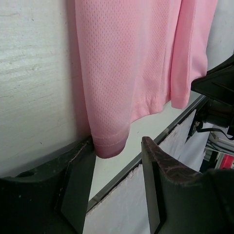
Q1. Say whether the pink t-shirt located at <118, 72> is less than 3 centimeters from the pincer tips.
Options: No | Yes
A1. No

